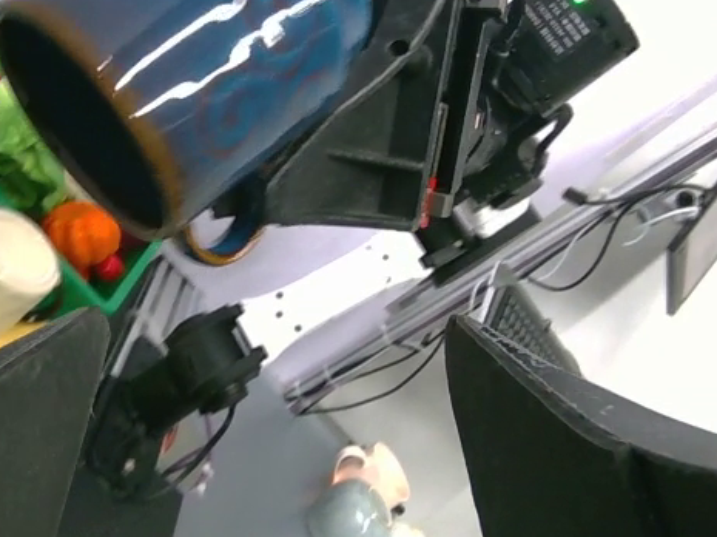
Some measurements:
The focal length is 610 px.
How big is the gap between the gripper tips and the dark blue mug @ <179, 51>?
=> roughly 6.7 cm
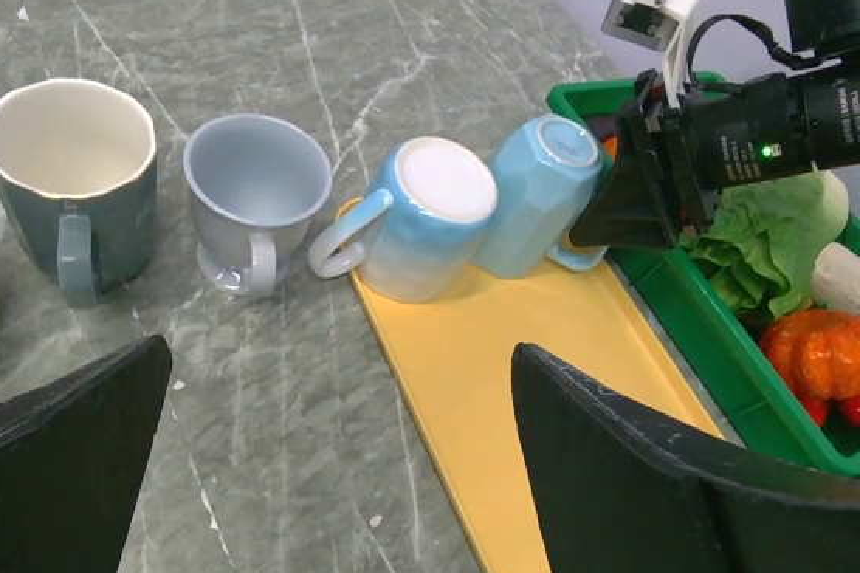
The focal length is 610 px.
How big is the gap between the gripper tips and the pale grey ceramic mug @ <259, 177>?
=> roughly 26.3 cm
